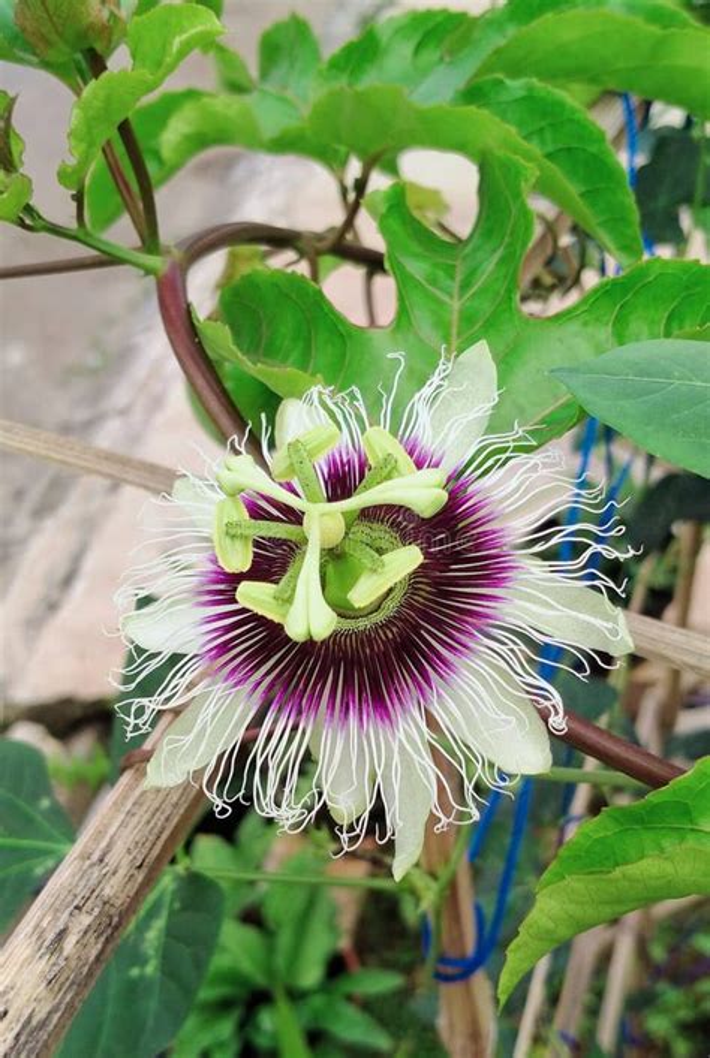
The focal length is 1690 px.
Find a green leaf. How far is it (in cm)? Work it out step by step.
Position in the image: (435, 127)
Edge pixels: (178, 109), (623, 172)
Size in the image = sqrt((623 - 178)^2 + (172 - 109)^2) = 449 px
Actual size: about 7.0 cm
Depth = focal length * actual size / size in the image = 1690 * 7.0 / 449 = 26.3 cm
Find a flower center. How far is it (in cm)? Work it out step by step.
Position in the image: (325, 533)
Edge pixels: (232, 572), (442, 482)
Size in the image = sqrt((442 - 232)^2 + (572 - 482)^2) = 228 px
Actual size: about 2.9 cm
Depth = focal length * actual size / size in the image = 1690 * 2.9 / 228 = 21.5 cm
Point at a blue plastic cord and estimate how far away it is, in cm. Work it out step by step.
Position in the image: (550, 669)
Edge pixels: (468, 976), (632, 101)
Size in the image = sqrt((632 - 468)^2 + (976 - 101)^2) = 890 px
Actual size: about 16.2 cm
Depth = focal length * actual size / size in the image = 1690 * 16.2 / 890 = 30.8 cm
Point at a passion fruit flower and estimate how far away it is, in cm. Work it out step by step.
Position in the image: (370, 612)
Edge pixels: (150, 783), (559, 460)
Size in the image = sqrt((559 - 150)^2 + (783 - 460)^2) = 521 px
Actual size: about 7.0 cm
Depth = focal length * actual size / size in the image = 1690 * 7.0 / 521 = 22.7 cm
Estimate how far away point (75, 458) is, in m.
0.252
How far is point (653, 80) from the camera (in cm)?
26.7
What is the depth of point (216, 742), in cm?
21.6
